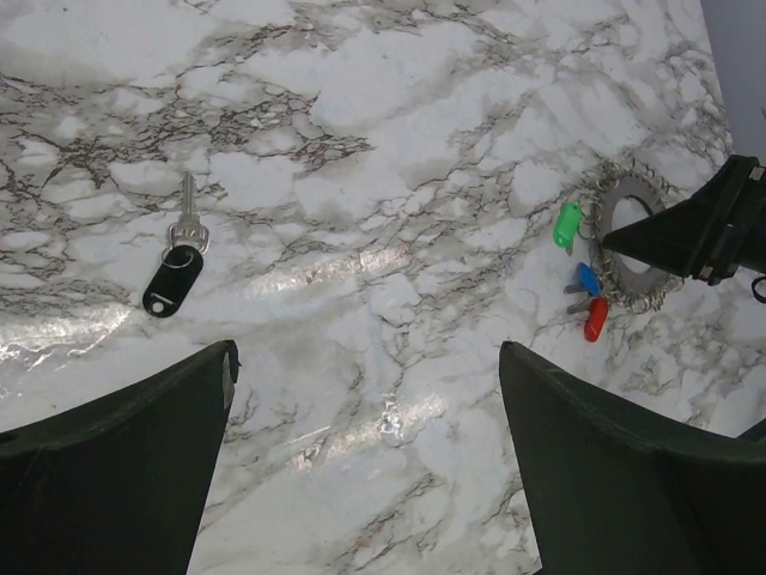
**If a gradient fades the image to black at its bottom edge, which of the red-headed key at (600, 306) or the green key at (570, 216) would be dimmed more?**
the red-headed key

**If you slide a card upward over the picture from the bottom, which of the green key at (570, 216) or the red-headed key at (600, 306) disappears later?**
the green key

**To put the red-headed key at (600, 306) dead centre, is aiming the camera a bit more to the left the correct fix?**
no

